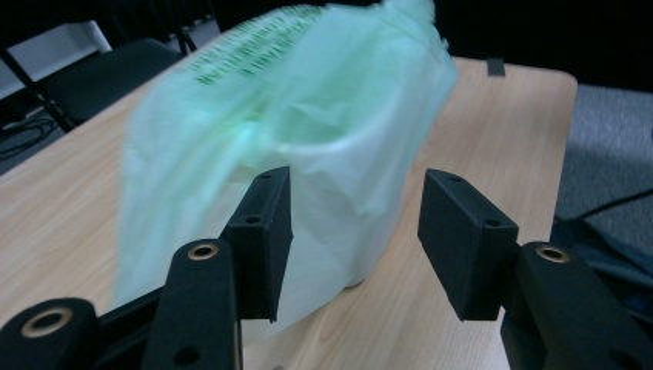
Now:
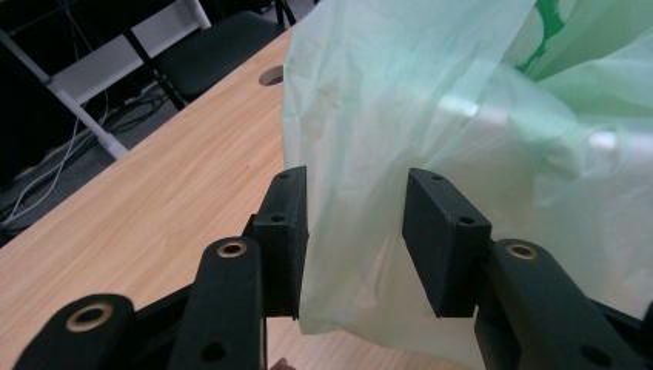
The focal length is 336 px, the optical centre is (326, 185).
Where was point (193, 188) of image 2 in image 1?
[72, 210]
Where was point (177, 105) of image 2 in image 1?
[66, 130]
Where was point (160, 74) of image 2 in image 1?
[47, 98]
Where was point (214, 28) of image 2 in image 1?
[115, 52]
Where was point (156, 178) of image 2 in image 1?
[31, 202]
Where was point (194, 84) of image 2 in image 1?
[88, 109]
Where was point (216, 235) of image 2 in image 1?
[93, 251]
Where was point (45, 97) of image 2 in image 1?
out of view
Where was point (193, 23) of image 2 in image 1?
[90, 46]
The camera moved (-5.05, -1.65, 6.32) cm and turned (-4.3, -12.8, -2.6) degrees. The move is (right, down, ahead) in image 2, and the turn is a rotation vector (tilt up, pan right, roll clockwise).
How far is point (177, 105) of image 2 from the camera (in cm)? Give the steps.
Same point in image 1: (66, 130)
Lens distortion: small
Corrected for the turn = (66, 130) rotated by (4.3, 12.8, 2.6) degrees = (170, 104)
Shift in x = 170 - 177 = -7 px, too small to triangulate
Depth by eye ≈ 93.1 cm
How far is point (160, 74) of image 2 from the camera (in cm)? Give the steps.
Same point in image 1: (47, 98)
Lens distortion: small
Corrected for the turn = (47, 98) rotated by (4.3, 12.8, 2.6) degrees = (155, 75)
Shift in x = 155 - 160 = -5 px, too small to triangulate
Depth by eye ≈ 91.0 cm
